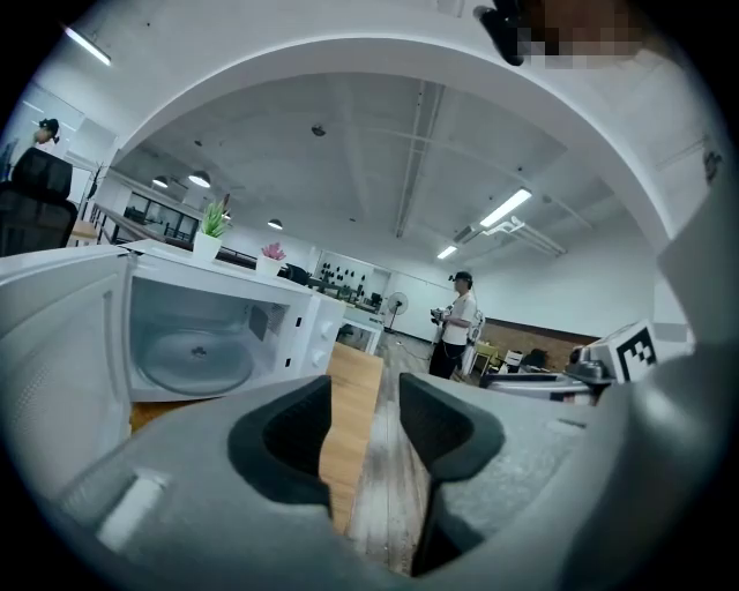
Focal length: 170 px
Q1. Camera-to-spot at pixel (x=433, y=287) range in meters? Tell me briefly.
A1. 4.89 m or so.

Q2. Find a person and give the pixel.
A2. (x=458, y=329)

